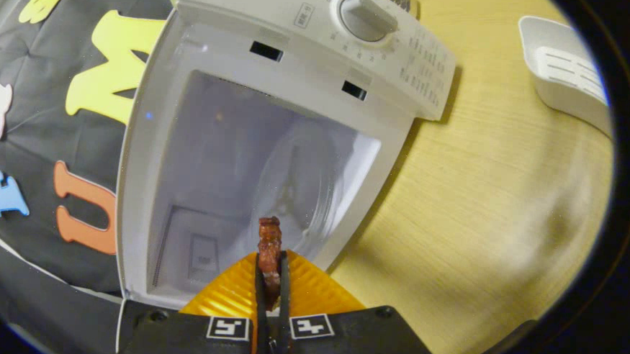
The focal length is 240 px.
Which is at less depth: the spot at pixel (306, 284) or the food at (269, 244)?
the spot at pixel (306, 284)
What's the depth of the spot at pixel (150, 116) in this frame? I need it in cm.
about 11.8 centimeters
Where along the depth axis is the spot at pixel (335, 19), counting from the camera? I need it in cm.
about 10.8 centimeters
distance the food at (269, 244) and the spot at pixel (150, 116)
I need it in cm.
about 12.2 centimeters
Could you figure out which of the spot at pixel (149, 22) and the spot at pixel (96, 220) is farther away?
the spot at pixel (96, 220)
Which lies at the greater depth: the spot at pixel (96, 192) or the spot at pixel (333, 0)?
the spot at pixel (96, 192)
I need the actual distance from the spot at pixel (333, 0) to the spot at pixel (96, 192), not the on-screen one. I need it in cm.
about 67.1 centimeters
